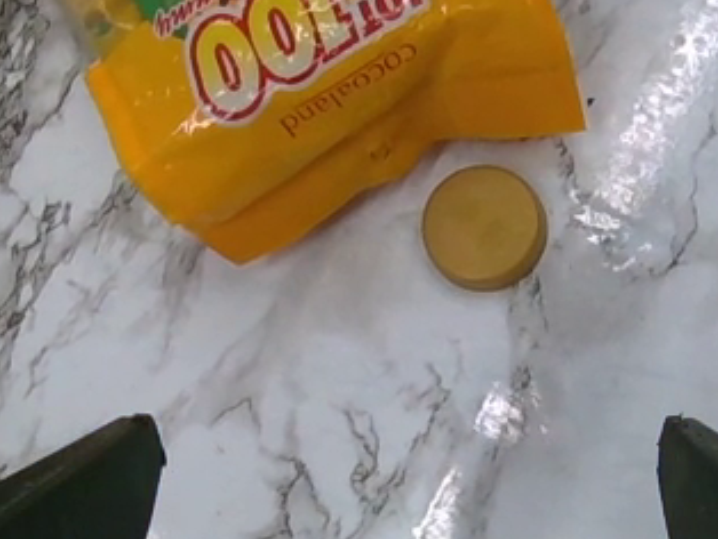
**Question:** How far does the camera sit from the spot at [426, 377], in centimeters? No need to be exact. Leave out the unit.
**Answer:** 29

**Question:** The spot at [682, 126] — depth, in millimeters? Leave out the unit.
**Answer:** 283

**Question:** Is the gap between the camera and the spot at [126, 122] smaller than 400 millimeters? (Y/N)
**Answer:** Y

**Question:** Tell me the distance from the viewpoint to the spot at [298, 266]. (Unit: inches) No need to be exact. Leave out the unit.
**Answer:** 12

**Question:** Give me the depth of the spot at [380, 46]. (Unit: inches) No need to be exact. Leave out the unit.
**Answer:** 10

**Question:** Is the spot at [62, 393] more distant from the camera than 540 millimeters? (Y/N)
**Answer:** N

